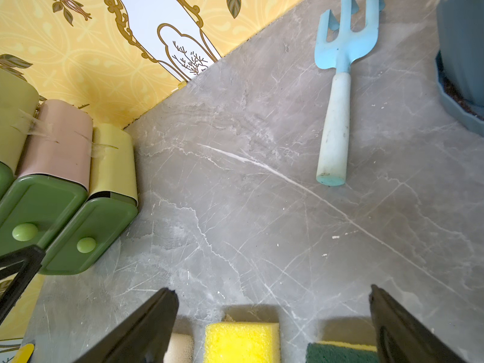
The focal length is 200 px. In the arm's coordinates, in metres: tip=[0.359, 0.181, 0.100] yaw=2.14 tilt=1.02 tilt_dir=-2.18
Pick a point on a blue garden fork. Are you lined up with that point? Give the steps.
Blue garden fork: at (336, 54)
Where the gripper would land if lowered vertically: (329, 294)
Error right in the image ≈ 0.043 m
Error up in the image ≈ 0.208 m
Image right, in the arm's axes = (cos(yaw), sin(yaw)) = (cos(2.14), sin(2.14)) = (-0.539, 0.842)
Image up, in the arm's axes = (-sin(yaw), cos(yaw)) = (-0.842, -0.539)
Move = error right * image right + error up * image up = 0.043 * (-0.539, 0.842) + 0.208 * (-0.842, -0.539) = (-0.198, -0.076) m
Goal = tip + move = (0.359, 0.181) + (-0.198, -0.076) = (0.161, 0.105) m
Length of the move = sqrt((-0.198)^2 + (-0.076)^2) = 0.212 m
Lined up (within 0.02 m)? 0.212 >= 0.02, so no
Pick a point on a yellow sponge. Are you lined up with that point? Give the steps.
Yellow sponge: at (237, 342)
Where the gripper would land if lowered vertically: (329, 294)
Error right in the image ≈ -0.080 m
Error up in the image ≈ -0.036 m
Image right, in the arm's axes = (cos(yaw), sin(yaw)) = (cos(2.14), sin(2.14)) = (-0.539, 0.842)
Image up, in the arm's axes = (-sin(yaw), cos(yaw)) = (-0.842, -0.539)
Move = error right * image right + error up * image up = -0.080 * (-0.539, 0.842) + (-0.036) * (-0.842, -0.539) = (0.073, -0.048) m
Goal = tip + move = (0.359, 0.181) + (0.073, -0.048) = (0.432, 0.133) m
Length of the move = sqrt(0.073^2 + (-0.048)^2) = 0.087 m
Lined up (within 0.02 m)? 0.087 >= 0.02, so no
